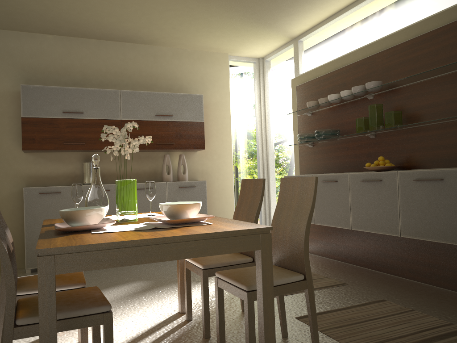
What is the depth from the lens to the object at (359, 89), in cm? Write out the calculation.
Edges: (351, 90), (365, 87)
Actual size parallel to the image plane ≈ 14.5 cm
Apparent size = sqrt((365 - 351)^2 + (90 - 87)^2) = 14 px
Focal length ≈ 400 px
Depth = focal length * actual size / apparent size = 400 * 14.5 / 14 = 414.3 cm
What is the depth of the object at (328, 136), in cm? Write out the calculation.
Edges: (315, 136), (339, 135)
Actual size parallel to the image plane ≈ 28.3 cm
Apparent size = sqrt((339 - 315)^2 + (136 - 135)^2) = 24 px
Depth = focal length * actual size / apparent size = 400 * 28.3 / 24 = 471.7 cm
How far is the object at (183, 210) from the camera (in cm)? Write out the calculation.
Edges: (159, 207), (201, 205)
Actual size parallel to the image plane ≈ 22.9 cm
Apparent size = sqrt((201 - 159)^2 + (207 - 205)^2) = 42 px
Depth = focal length * actual size / apparent size = 400 * 22.9 / 42 = 218.1 cm
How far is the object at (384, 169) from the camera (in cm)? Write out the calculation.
Edges: (364, 168), (400, 166)
Actual size parallel to the image plane ≈ 35.0 cm
Apparent size = sqrt((400 - 364)^2 + (168 - 166)^2) = 36 px
Depth = focal length * actual size / apparent size = 400 * 35.0 / 36 = 388.9 cm
